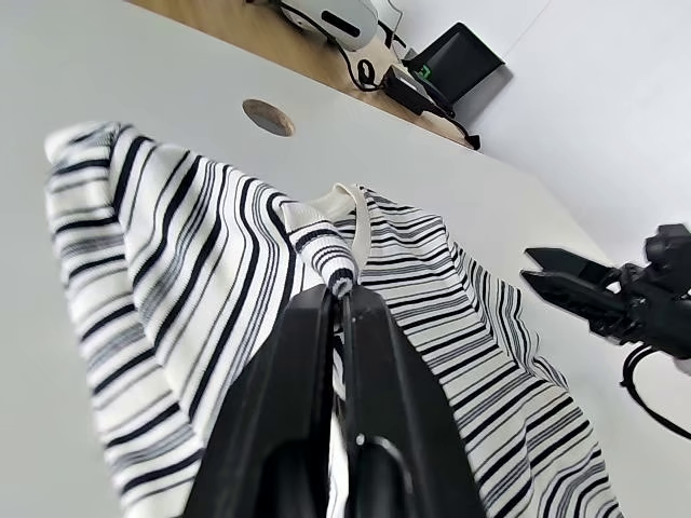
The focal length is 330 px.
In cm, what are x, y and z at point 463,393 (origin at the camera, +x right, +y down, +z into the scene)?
(7.8, 8.0, 22.1)

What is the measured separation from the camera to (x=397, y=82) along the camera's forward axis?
0.608 meters

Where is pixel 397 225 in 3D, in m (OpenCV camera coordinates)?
(0.047, -0.047, 0.309)

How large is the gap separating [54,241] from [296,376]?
0.492 ft

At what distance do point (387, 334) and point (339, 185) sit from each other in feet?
0.749

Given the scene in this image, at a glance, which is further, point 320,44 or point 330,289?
point 320,44

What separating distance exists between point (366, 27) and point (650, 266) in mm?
555

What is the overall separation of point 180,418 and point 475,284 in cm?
26.2

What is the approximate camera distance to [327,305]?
0.080 m

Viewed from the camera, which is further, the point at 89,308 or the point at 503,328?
the point at 503,328

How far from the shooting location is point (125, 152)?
6.84 inches

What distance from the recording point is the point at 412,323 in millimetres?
227

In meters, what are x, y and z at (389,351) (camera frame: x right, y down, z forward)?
(0.008, 0.015, 0.065)

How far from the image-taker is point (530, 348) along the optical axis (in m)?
0.306

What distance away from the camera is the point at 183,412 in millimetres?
130

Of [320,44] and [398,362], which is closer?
[398,362]

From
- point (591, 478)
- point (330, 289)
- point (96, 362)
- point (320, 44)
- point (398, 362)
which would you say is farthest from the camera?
point (320, 44)

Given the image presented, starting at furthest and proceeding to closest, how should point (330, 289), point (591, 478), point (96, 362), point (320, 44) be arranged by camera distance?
point (320, 44), point (591, 478), point (96, 362), point (330, 289)

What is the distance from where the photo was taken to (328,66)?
1.684 ft

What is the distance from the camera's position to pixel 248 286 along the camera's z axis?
164mm

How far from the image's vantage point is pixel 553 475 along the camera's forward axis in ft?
0.746

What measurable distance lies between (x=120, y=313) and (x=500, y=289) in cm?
31.5

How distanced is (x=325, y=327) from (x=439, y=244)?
0.267 metres
